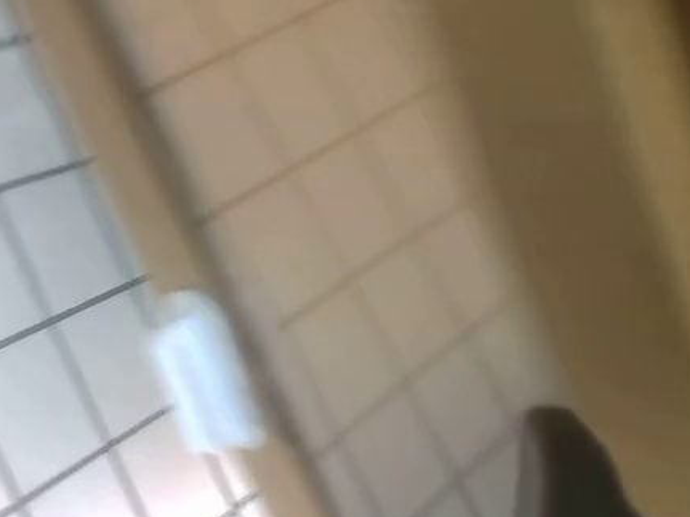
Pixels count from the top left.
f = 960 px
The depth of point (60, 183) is 35.7 cm.
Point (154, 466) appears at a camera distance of 35.1 cm.
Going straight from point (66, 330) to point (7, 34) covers 11.2 cm.
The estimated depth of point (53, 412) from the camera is 32.7 cm.
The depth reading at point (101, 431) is 33.9 cm.
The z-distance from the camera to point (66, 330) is 34.0 cm.
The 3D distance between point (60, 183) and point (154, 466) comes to 11.0 cm.
